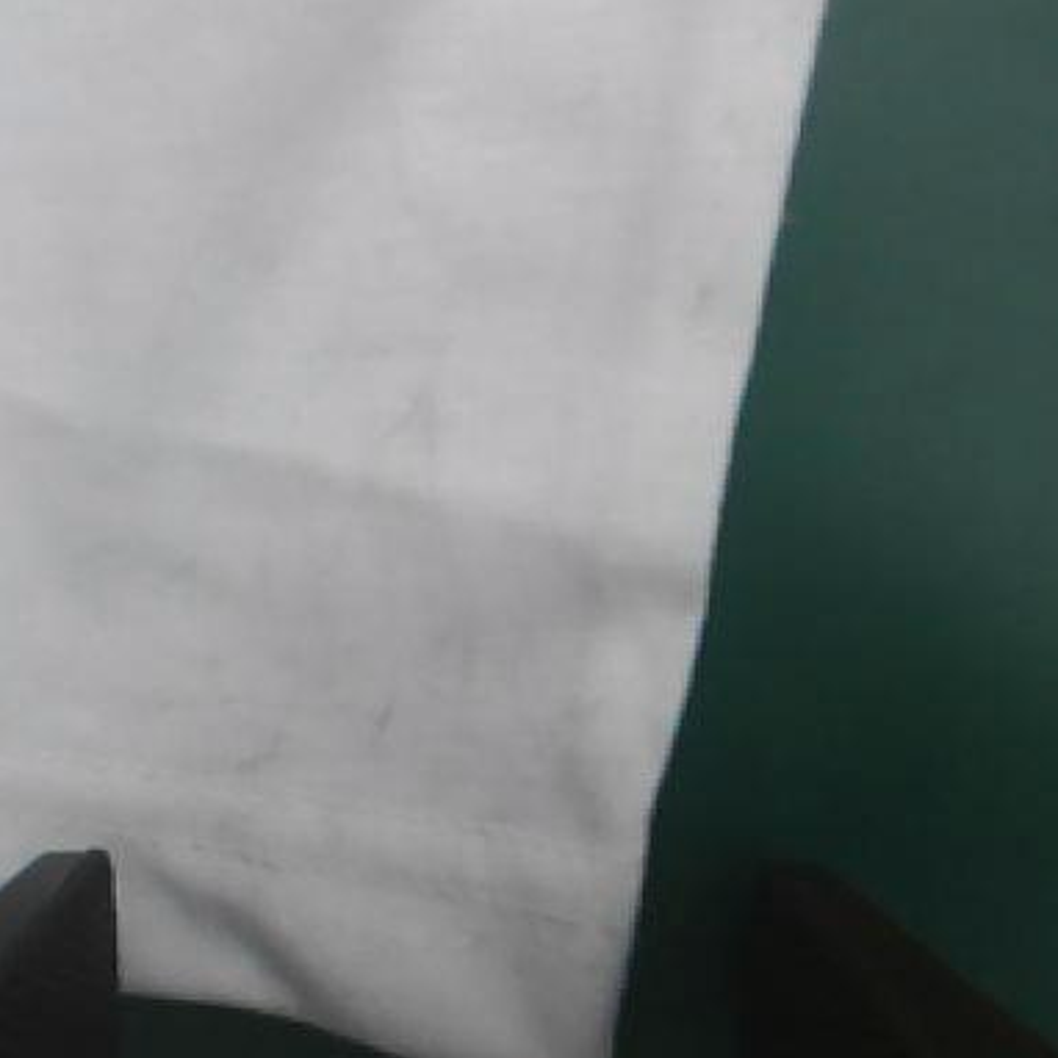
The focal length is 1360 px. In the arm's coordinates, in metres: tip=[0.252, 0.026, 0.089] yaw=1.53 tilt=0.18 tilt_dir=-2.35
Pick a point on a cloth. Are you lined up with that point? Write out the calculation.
Cloth: pixel (150, 430)
Spot straight below the gripper: (437, 926)
Offset right in the image ≈ -0.028 m
Offset up in the image ≈ 0.044 m
Image right, in the arm's axes = (cos(yaw), sin(yaw)) = (cos(1.53), sin(1.53)) = (0.041, 0.999)
Image up, in the arm's axes = (-sin(yaw), cos(yaw)) = (-0.999, 0.041)
Move = offset right · image right + offset up · image up = -0.028 · (0.041, 0.999) + 0.044 · (-0.999, 0.041) = (-0.045, -0.026) m
Target = tip + move = (0.252, 0.026) + (-0.045, -0.026) = (0.207, 0.000) m
Length of the move = √((-0.045)² + (-0.026)²) = 0.052 m
Lined up (within 0.02 m)? 0.052 ≥ 0.02, so no
